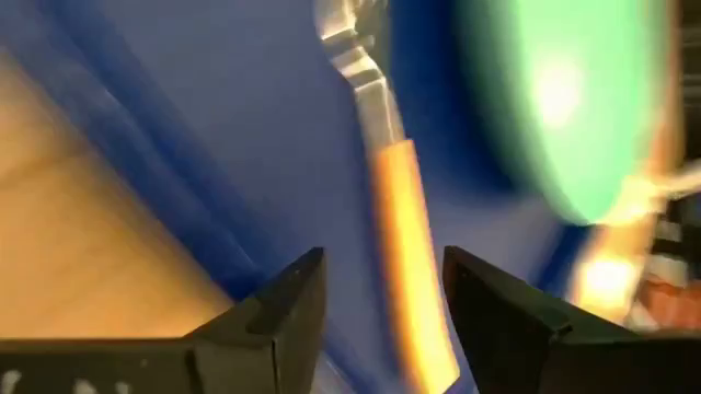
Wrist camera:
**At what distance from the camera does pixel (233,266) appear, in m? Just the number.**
0.108

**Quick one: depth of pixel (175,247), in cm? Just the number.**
9.8

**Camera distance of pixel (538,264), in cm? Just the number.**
23.8

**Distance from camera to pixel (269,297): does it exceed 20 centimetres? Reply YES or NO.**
NO.

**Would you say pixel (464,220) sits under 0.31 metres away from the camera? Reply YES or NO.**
YES.

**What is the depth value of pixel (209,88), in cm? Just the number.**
10.2

